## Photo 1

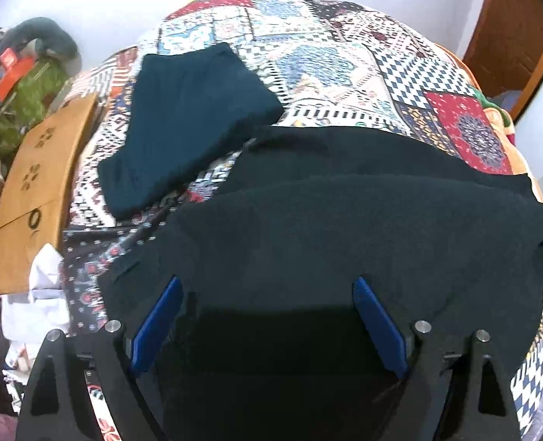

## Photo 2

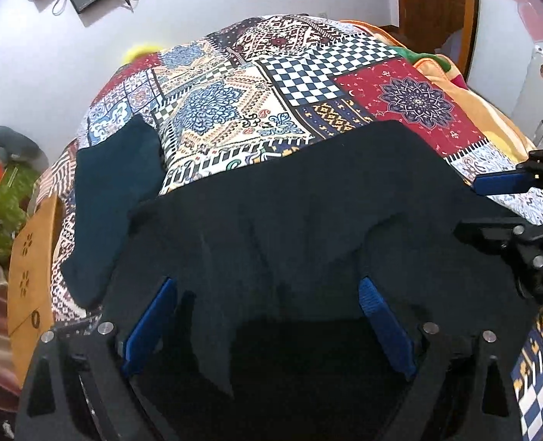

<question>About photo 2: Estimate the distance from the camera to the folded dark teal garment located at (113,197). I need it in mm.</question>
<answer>About 299 millimetres</answer>
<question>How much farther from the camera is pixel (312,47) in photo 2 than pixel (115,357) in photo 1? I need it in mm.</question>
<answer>291 millimetres</answer>
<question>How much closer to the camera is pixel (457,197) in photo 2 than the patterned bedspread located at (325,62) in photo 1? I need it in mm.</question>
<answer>135 millimetres</answer>
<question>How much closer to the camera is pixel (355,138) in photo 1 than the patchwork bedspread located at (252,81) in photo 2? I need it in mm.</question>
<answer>130 millimetres</answer>
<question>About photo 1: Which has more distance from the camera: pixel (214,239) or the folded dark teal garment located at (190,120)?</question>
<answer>The folded dark teal garment located at (190,120)</answer>
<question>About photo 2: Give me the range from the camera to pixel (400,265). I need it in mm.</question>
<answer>About 119 millimetres</answer>
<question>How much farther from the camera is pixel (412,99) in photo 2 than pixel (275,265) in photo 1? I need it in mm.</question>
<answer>146 millimetres</answer>
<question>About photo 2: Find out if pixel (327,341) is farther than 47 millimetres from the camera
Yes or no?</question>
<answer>Yes</answer>
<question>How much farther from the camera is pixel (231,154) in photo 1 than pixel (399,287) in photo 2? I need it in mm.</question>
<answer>143 millimetres</answer>
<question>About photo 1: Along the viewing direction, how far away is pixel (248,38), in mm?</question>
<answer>About 400 millimetres</answer>
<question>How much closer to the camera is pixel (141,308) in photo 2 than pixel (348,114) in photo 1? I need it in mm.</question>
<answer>138 millimetres</answer>
